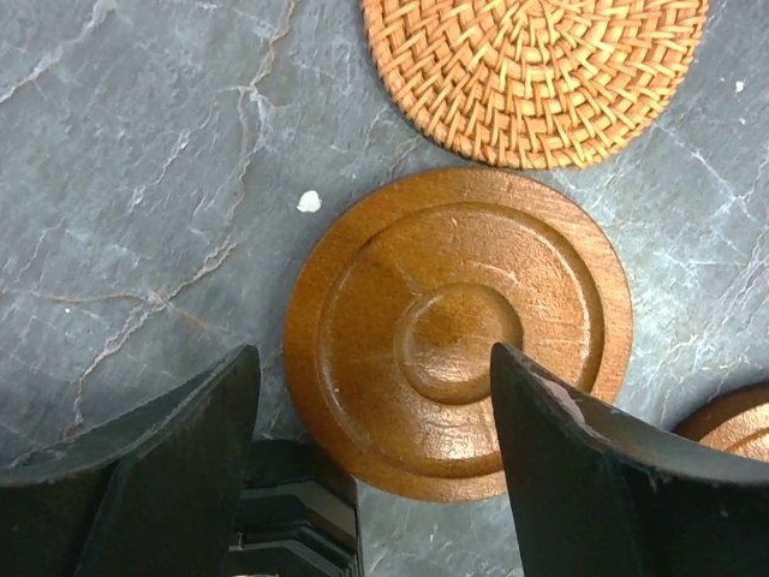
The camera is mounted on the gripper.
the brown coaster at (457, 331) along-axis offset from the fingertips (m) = 0.015
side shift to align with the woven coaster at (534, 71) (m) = right 0.046
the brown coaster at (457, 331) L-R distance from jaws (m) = right 0.027
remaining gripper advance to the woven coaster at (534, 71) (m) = 0.060
